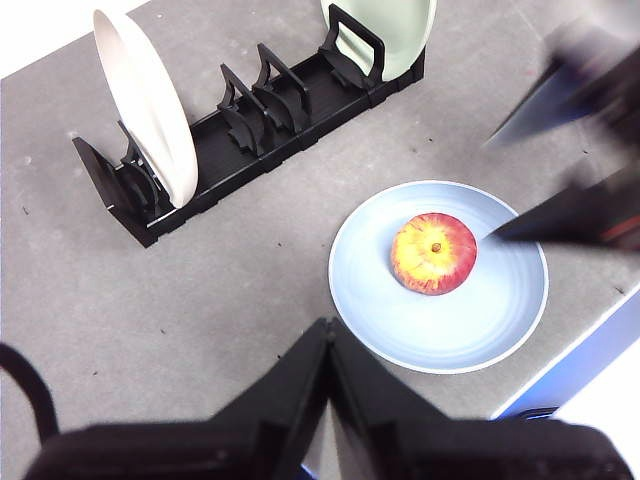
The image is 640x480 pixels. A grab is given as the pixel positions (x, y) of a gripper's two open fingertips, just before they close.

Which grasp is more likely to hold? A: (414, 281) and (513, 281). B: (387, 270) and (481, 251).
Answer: B

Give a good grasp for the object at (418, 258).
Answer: [[385, 251], [481, 265]]

